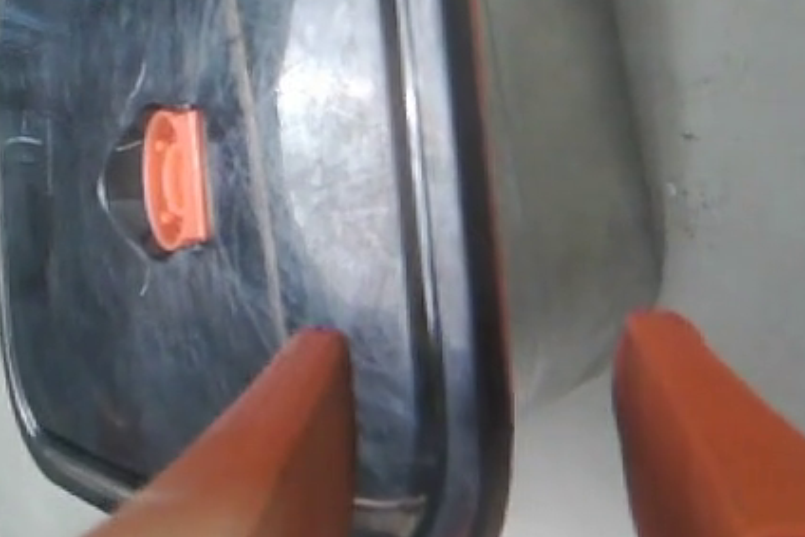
### how much do we translate the arm in the plane normal to the approach direction to target the lid
4.4 cm to the left / 1.7 cm up

### if the hand moves 10 cm straight ahead, does it still fall short of the lid
No

